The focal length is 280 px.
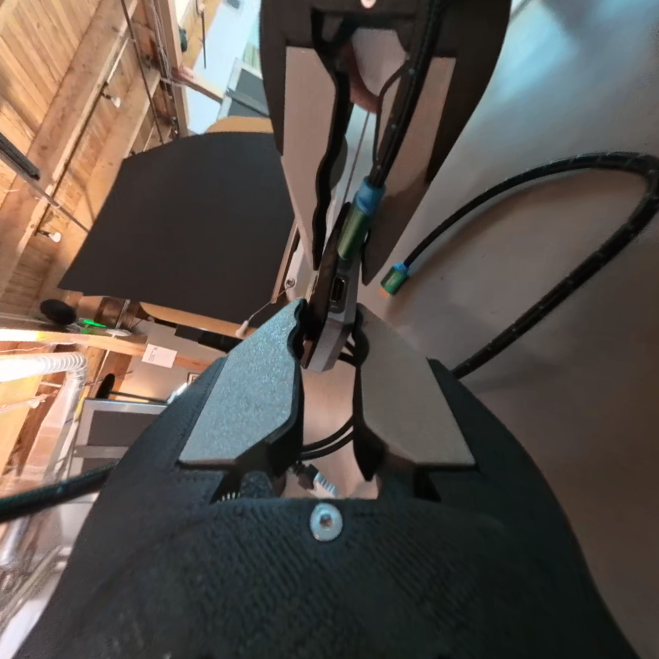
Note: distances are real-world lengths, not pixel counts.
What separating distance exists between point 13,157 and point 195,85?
12.326ft

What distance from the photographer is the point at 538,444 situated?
0.433ft

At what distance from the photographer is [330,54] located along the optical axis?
119mm

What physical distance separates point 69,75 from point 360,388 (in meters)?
5.41

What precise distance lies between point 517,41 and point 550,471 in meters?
0.33

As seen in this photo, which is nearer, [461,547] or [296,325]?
[461,547]

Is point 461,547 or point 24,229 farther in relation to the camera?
point 24,229

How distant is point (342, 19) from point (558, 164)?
137 millimetres

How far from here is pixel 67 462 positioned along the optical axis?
496.2cm

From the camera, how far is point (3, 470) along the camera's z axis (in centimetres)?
418.6

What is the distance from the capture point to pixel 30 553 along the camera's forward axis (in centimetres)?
464.0

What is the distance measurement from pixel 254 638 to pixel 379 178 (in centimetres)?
12.9

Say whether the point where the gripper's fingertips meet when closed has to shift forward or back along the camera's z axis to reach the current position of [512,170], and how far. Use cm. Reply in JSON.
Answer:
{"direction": "forward", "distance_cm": 4.3}

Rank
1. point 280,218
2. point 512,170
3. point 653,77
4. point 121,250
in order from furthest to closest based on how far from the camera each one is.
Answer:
point 121,250 → point 280,218 → point 512,170 → point 653,77

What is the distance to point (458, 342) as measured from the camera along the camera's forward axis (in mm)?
194

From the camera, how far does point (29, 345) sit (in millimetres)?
3593

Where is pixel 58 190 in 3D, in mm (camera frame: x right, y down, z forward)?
(-3691, -1898, 3770)

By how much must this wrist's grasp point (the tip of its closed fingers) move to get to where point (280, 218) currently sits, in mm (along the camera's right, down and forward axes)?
(-65, -133, 217)

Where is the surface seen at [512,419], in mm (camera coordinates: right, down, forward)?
(97, 47, 146)

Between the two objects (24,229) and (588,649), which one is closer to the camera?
(588,649)

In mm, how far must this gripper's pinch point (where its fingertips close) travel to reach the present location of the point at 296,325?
46

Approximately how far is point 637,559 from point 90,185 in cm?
616.8

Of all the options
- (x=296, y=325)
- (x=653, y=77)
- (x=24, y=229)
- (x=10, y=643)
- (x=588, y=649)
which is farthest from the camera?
(x=10, y=643)

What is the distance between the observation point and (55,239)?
12.079ft

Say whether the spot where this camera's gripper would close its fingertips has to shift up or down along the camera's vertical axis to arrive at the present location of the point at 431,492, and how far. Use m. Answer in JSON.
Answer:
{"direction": "down", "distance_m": 0.049}

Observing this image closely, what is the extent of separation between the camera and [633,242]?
0.12 metres

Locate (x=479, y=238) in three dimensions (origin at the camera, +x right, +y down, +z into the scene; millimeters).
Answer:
(112, -68, 206)
